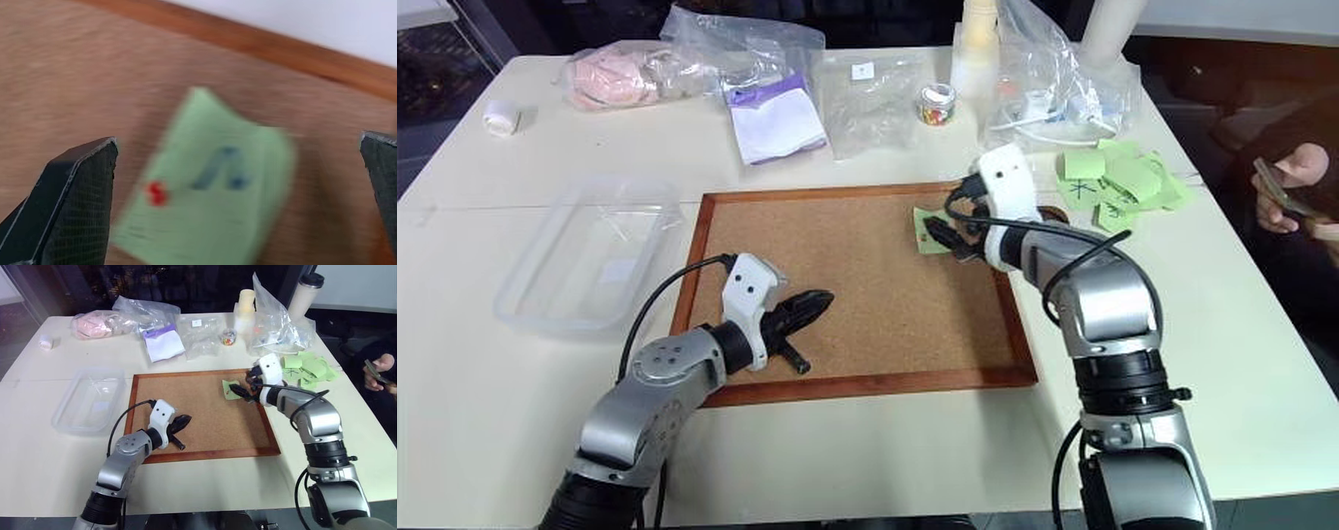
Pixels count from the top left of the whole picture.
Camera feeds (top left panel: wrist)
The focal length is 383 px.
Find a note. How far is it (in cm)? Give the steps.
Position in the image: (208, 192)
Edge pixels: (148, 161), (271, 228)
Size in pixels = sqrt((271 - 148)^2 + (228 - 161)^2) = 140 px
True size ≈ 5.6 cm
Distance = focal length * true size / size in pixels = 383 * 5.6 / 140 = 15.3 cm
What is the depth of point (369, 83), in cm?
17.4
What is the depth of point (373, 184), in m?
0.097
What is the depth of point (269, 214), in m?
0.142
